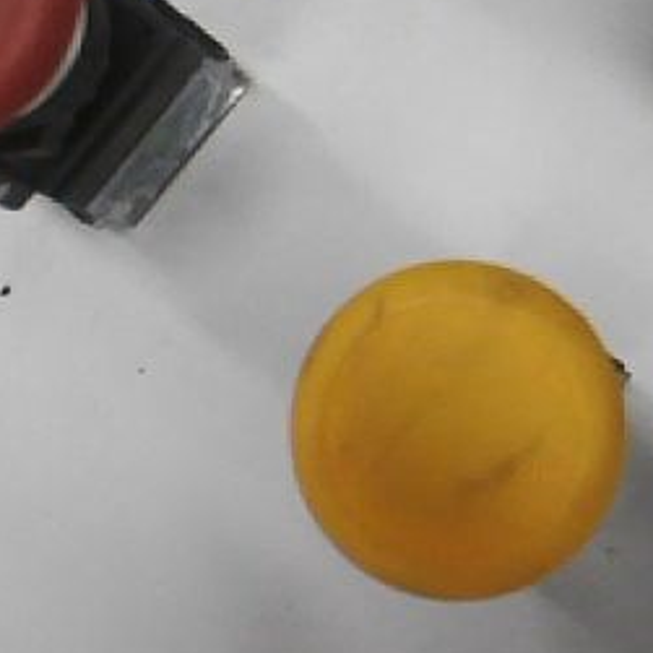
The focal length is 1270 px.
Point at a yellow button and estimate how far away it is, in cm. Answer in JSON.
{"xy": [459, 396], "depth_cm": 14.2}
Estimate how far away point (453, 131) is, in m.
0.217
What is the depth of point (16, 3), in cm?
15.1
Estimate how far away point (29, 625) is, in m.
0.225
